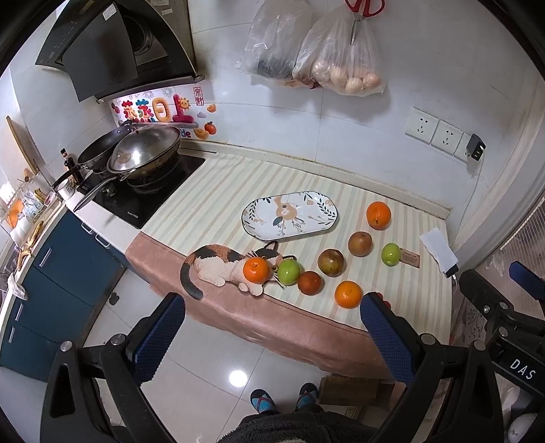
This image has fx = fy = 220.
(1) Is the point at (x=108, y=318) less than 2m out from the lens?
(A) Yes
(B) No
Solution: A
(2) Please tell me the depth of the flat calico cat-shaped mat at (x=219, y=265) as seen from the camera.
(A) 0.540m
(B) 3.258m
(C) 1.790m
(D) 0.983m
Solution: A
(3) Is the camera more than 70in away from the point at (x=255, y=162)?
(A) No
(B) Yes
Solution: A
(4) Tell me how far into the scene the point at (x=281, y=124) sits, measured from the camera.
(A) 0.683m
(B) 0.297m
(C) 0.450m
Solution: A
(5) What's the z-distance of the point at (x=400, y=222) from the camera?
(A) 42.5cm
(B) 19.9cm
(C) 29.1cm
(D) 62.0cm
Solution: D
